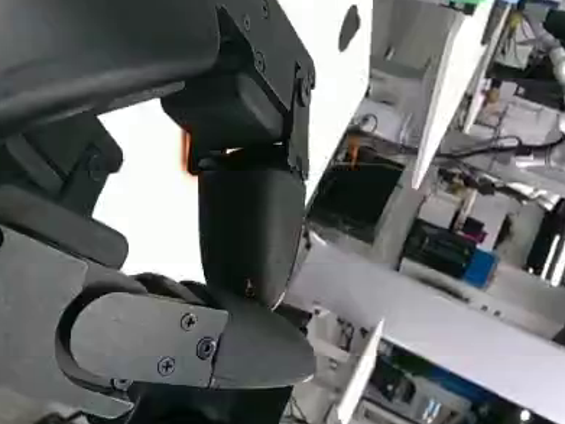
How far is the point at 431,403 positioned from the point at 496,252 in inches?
56.08

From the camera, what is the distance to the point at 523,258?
508.2 centimetres

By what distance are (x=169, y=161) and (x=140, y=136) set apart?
0.169ft

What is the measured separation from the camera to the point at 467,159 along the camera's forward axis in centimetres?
274.1

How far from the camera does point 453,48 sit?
1.15 m

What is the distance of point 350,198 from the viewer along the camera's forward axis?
2.98 metres

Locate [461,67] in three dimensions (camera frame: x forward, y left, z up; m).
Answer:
(1.404, -0.424, 0.346)

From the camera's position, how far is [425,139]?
55.84 inches

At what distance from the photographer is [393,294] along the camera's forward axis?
3408 mm

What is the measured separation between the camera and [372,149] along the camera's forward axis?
2.95m

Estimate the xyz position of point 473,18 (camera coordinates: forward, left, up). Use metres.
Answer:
(1.202, -0.386, 0.397)

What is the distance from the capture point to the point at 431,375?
15.830ft

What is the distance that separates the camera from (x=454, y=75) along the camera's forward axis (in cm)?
135.5

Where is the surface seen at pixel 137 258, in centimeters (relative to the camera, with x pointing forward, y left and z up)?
(43.5, 11.3, -3.6)
